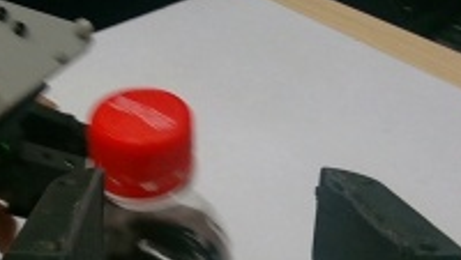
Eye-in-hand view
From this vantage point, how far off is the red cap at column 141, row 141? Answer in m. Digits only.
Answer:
0.136
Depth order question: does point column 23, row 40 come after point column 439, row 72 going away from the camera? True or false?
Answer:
False.
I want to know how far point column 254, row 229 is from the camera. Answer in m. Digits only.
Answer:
0.362
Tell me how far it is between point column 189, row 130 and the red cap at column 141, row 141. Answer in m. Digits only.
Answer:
0.017
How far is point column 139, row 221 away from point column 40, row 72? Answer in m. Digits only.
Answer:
0.055
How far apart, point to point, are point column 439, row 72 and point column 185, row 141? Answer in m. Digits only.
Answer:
0.479
